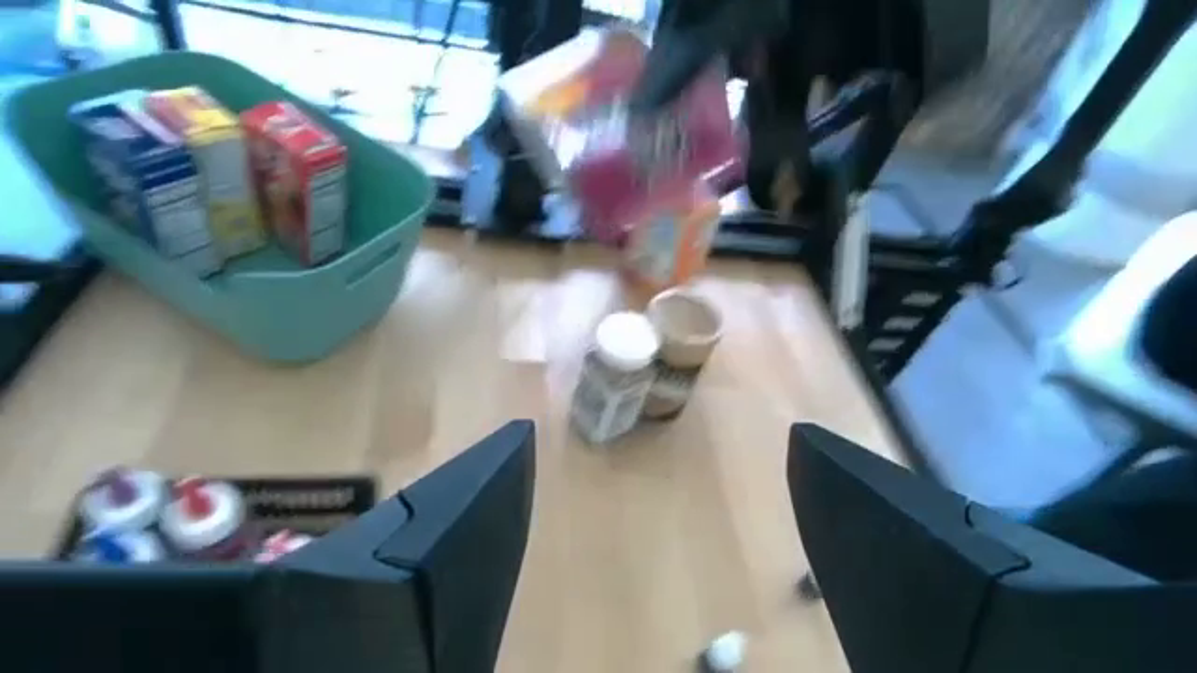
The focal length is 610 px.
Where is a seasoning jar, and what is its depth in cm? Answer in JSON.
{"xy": [618, 365], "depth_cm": 43.1}
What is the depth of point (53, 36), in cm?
231.5
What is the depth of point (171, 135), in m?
0.438
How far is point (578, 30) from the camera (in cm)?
53.4
